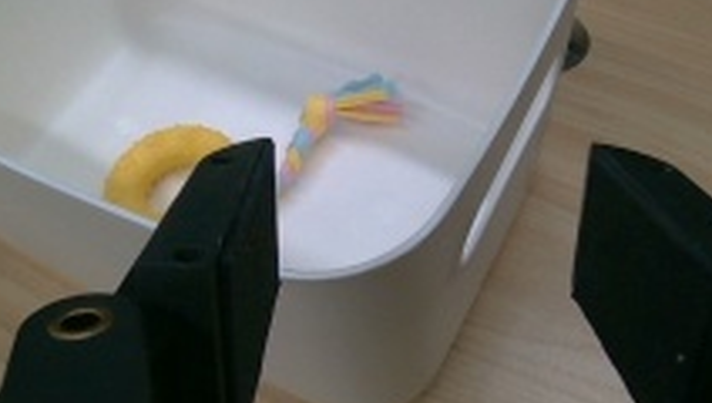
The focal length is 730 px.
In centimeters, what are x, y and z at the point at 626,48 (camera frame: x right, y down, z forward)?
(14.3, -8.1, 37.9)

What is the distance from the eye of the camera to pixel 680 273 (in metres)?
0.08

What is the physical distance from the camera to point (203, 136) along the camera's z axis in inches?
13.92

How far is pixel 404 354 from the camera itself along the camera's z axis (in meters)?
0.23

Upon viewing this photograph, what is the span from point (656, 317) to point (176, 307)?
5.3 cm

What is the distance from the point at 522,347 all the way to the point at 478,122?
0.365 ft

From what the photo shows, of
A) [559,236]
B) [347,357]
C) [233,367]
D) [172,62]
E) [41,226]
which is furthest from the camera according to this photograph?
[172,62]

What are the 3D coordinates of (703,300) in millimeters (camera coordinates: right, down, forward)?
(35, 10, 74)

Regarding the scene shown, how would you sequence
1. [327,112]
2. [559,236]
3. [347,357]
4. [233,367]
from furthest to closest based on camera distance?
[327,112], [559,236], [347,357], [233,367]

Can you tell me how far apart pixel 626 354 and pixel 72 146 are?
34.0 cm

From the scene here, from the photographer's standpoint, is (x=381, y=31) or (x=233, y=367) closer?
(x=233, y=367)

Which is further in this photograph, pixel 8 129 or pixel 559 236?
pixel 8 129

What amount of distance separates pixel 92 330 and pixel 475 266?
0.20 m

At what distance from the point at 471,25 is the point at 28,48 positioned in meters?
0.21

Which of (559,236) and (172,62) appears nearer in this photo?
(559,236)

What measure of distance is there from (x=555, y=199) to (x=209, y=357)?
0.28 metres

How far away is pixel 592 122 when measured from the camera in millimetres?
357

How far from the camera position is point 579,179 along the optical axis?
341mm

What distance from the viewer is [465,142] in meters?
0.35

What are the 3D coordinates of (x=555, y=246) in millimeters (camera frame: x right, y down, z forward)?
(89, 20, 324)

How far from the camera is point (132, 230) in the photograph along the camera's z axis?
0.18m

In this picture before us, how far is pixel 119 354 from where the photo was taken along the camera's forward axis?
0.07 meters

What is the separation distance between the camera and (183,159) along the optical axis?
35.1cm
